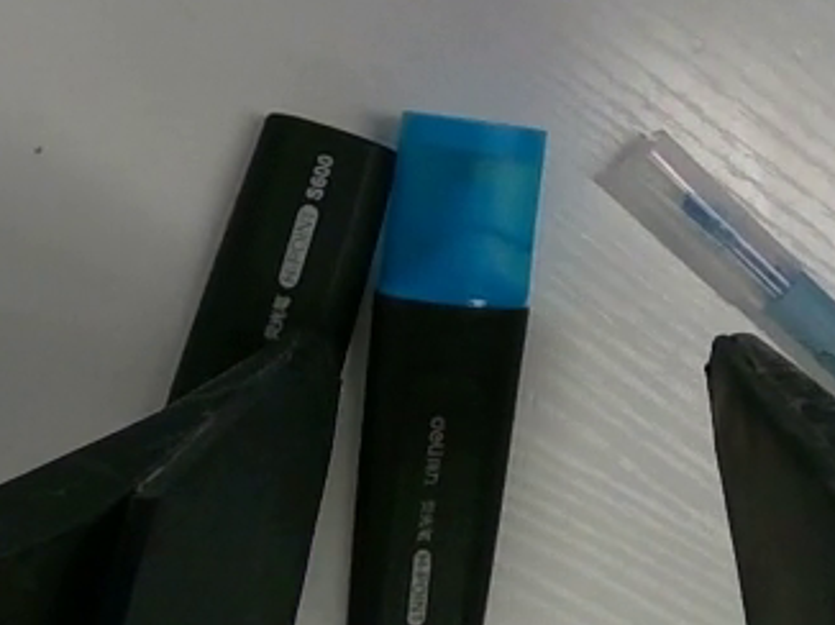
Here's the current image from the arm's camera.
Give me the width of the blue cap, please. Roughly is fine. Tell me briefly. Roughly 1 inch.
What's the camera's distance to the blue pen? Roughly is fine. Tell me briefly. Approximately 8 inches.
